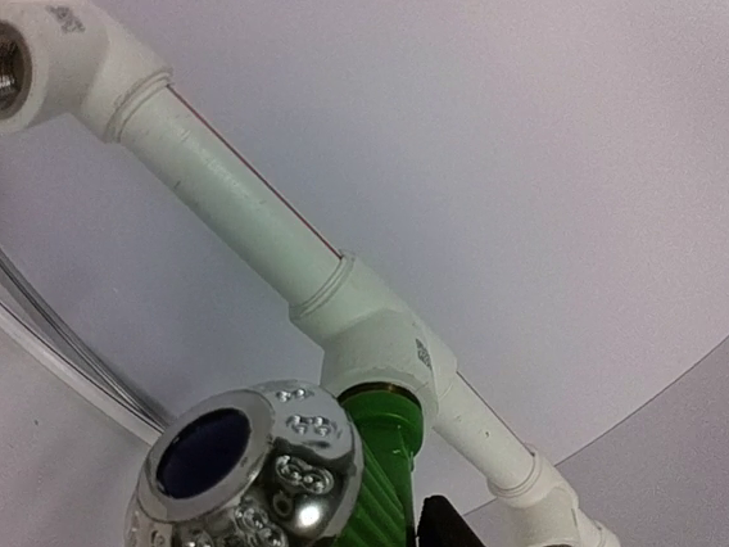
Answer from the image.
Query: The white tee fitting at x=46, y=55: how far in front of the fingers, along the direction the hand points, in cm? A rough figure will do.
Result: About 4 cm, forward only.
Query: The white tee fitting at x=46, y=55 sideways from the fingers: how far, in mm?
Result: Best guess: 75 mm to the left.
